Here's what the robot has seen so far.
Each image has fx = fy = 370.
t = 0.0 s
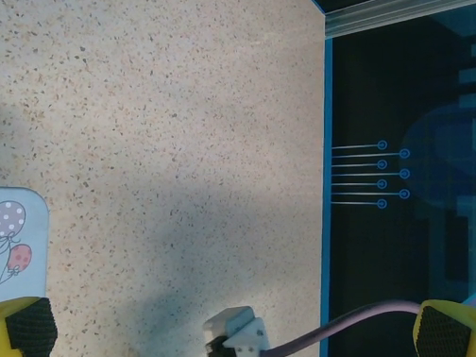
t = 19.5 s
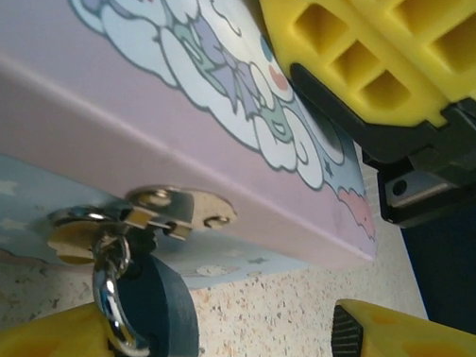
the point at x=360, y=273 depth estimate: 35.6 centimeters
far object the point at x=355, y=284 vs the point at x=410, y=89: the point at x=355, y=284
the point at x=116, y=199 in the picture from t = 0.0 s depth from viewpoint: 30.6 centimeters
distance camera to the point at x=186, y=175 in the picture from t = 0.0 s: 38.0 centimeters
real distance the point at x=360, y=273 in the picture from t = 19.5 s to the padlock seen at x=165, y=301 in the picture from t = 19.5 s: 31.6 centimeters
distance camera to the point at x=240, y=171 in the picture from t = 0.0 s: 46.2 centimeters
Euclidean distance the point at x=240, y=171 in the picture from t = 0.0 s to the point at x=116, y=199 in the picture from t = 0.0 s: 19.0 centimeters
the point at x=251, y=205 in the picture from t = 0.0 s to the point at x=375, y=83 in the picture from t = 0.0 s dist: 40.4 centimeters
